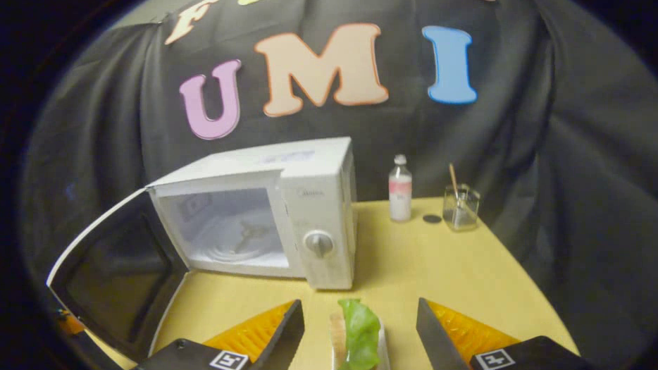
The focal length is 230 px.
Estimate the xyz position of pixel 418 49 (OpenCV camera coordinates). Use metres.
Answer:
(0.280, -0.553, 0.611)

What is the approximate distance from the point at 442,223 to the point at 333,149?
1.392 feet

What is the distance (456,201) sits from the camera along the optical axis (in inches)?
22.84

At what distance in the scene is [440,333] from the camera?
0.08 metres

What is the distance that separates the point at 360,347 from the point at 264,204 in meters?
0.52

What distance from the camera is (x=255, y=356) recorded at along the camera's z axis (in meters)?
0.07

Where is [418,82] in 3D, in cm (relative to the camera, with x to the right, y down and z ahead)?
(28.5, -41.2, 65.9)

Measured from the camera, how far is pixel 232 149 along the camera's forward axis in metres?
0.80

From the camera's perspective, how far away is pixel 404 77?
65.8 cm

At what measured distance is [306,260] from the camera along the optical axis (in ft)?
1.18

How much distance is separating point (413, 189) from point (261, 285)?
64.5cm

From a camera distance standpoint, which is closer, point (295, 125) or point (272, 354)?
point (272, 354)

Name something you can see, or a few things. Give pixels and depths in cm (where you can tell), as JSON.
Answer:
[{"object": "glass", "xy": [461, 207]}, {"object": "round knob", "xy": [319, 242], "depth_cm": 33.3}, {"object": "small bottle", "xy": [400, 189], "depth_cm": 63.4}, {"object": "microwave oven", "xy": [268, 213]}, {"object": "sandwich", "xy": [356, 350], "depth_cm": 17.3}, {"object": "wooden table", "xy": [473, 276], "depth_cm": 37.9}]

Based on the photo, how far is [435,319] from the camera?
9.0 cm

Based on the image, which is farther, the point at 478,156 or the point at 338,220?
the point at 478,156

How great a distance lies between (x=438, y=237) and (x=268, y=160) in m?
0.49

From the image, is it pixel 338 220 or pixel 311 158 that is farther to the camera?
pixel 311 158

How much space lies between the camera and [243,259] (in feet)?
1.45
